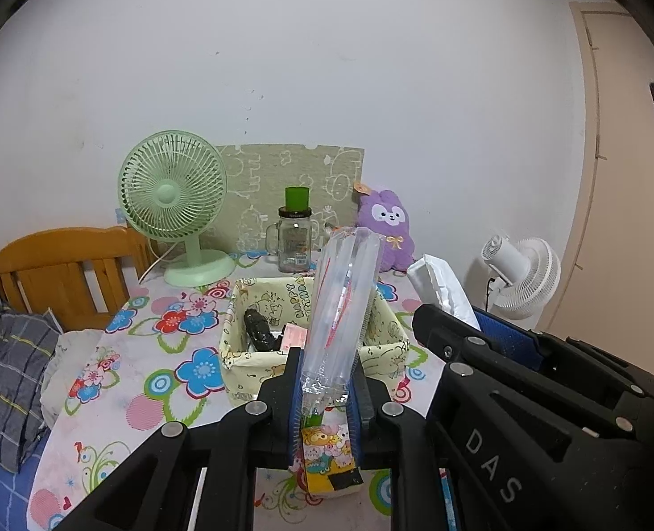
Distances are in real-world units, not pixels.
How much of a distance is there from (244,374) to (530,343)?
0.236 meters

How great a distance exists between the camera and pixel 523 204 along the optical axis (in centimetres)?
84.6

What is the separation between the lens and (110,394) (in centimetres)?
25.6

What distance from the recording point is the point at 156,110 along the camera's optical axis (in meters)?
0.515

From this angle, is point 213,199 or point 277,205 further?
point 277,205

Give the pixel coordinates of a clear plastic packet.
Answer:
(340, 312)

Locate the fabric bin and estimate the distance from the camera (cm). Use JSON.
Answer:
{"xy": [246, 356], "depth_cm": 23.6}

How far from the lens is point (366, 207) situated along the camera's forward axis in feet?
2.233

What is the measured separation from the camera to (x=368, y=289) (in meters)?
0.128

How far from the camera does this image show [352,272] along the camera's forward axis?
0.134 m

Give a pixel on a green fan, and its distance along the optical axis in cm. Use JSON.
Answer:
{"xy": [173, 196], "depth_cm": 41.4}

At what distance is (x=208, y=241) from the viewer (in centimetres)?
69.5

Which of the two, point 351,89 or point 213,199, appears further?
point 351,89

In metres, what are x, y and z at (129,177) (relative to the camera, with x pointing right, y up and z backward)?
(-0.355, 0.168, -0.386)

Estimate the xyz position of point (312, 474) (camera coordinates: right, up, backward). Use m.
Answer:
(-0.013, -0.189, -0.196)

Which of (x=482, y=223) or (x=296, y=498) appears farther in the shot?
(x=482, y=223)

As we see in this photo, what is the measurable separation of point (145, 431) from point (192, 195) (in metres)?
0.380

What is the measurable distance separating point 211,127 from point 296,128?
21.4cm

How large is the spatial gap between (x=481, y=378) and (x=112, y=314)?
3.169ft

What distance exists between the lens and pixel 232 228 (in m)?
0.695
